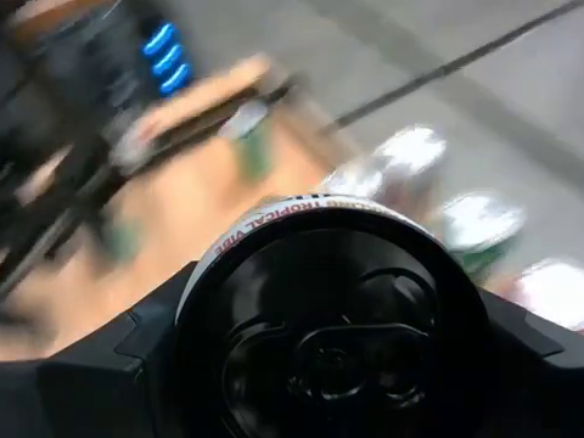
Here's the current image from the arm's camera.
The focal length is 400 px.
<question>Camera-to-surface at 159,29 range? No need to be exact.</question>
<answer>6 feet.</answer>
<question>Figure out the depth difference between the surface at 352,138 and the closer surface at 297,257
No need to be exact.</question>
<answer>6 feet.</answer>
<question>Where along the depth axis is the surface at 426,20, counting from the camera? No need to be exact.</question>
<answer>8 feet.</answer>
<question>How far back from the lens is the surface at 196,38? No need to be exact.</question>
<answer>9 feet.</answer>
<question>The surface at 230,287 closer than 0.56 feet to the lens? Write 1 for yes and 0 for no.</question>
<answer>1</answer>
<question>Would you say the surface at 124,323 sits under 0.1 feet away from the camera? Write 1 for yes and 0 for no.</question>
<answer>0</answer>
<question>How far from the surface at 352,138 is the surface at 426,20? No need to be exact.</question>
<answer>4 feet.</answer>
<question>how far away is the surface at 159,29 from the surface at 230,287
No need to be exact.</question>
<answer>7 feet.</answer>
